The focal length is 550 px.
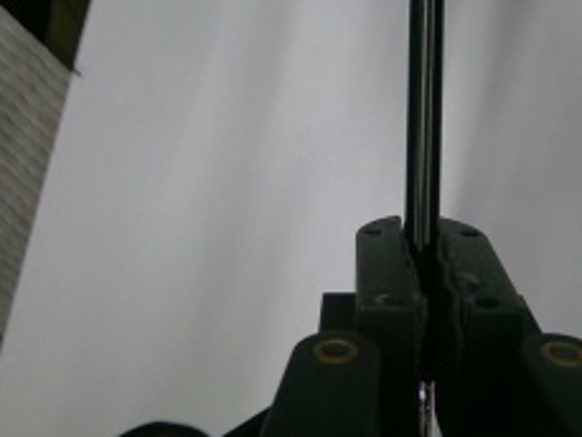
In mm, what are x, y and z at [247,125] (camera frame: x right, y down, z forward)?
(-13, -30, 180)

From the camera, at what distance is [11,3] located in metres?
0.27

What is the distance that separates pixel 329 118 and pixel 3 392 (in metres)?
0.13

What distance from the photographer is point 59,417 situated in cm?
18.2

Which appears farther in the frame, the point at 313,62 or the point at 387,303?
the point at 313,62

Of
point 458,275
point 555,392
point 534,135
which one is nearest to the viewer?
point 555,392

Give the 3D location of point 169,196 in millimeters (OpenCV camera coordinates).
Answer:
(-38, -7, 181)

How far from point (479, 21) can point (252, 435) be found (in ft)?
0.52

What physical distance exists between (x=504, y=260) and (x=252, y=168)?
8.8cm

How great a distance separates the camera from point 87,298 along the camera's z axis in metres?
0.18

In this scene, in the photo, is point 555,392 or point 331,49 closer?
point 555,392

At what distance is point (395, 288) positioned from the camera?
0.268 feet

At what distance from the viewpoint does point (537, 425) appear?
6.2 centimetres

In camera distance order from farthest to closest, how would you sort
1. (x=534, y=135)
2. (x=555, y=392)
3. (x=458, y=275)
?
(x=534, y=135)
(x=458, y=275)
(x=555, y=392)

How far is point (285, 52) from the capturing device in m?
0.18

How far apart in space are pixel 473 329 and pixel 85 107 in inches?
5.88

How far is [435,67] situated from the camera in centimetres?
9.3

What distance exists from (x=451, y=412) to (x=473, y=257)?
1.01 inches

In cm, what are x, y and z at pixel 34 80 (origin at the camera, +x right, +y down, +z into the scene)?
(-11.0, -6.0, 25.4)

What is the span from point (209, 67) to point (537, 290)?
0.13 m

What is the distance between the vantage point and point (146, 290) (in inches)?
7.13

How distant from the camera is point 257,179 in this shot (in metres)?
0.18
